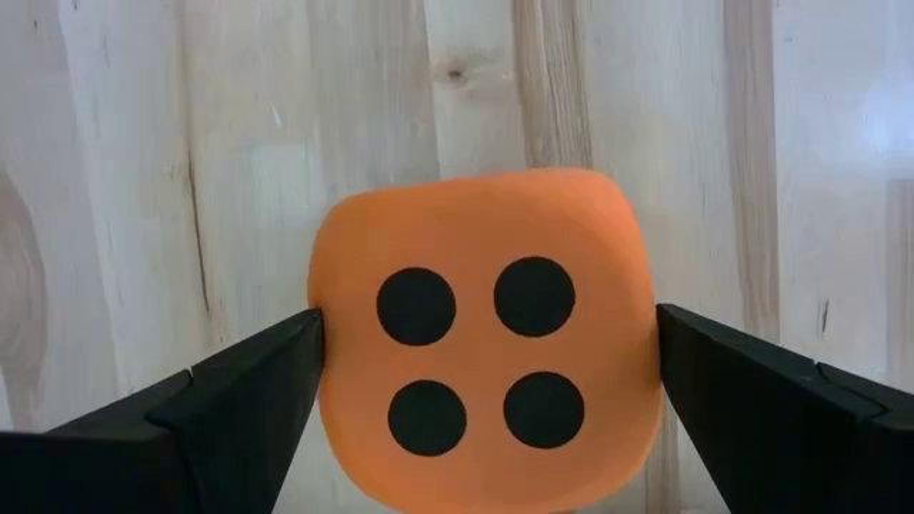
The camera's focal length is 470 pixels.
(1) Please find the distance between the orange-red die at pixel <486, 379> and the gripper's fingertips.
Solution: The orange-red die at pixel <486, 379> is 1.5 cm away.
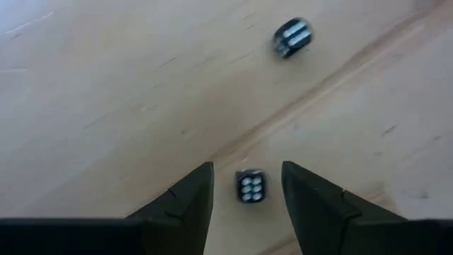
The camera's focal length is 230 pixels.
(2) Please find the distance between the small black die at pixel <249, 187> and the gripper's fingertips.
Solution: The small black die at pixel <249, 187> is 0.9 cm away.
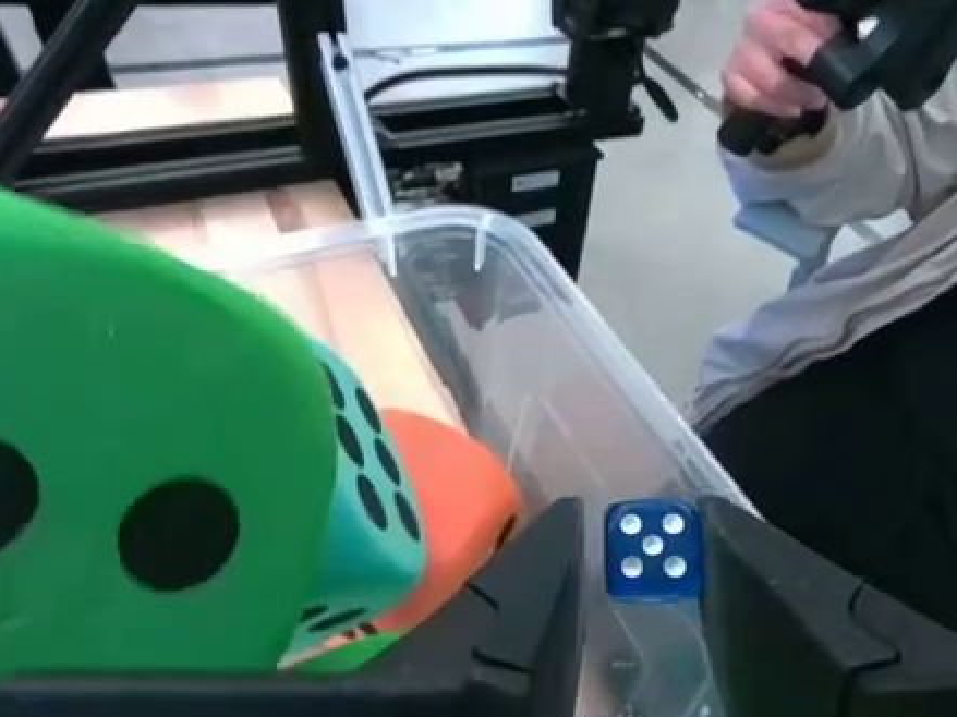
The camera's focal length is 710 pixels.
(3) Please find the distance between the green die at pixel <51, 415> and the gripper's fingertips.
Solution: The green die at pixel <51, 415> is 8.3 cm away.
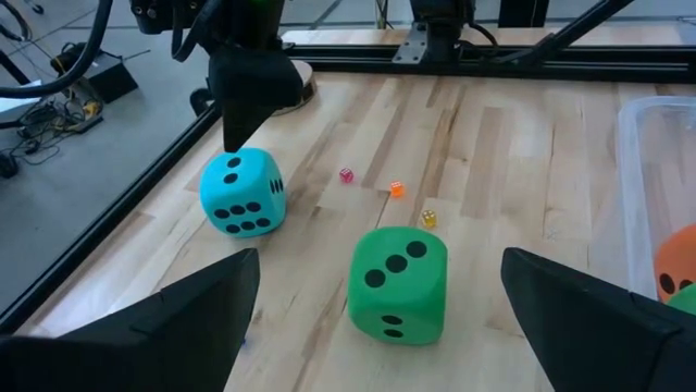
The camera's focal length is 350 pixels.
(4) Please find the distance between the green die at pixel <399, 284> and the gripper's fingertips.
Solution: The green die at pixel <399, 284> is 17.3 cm away.
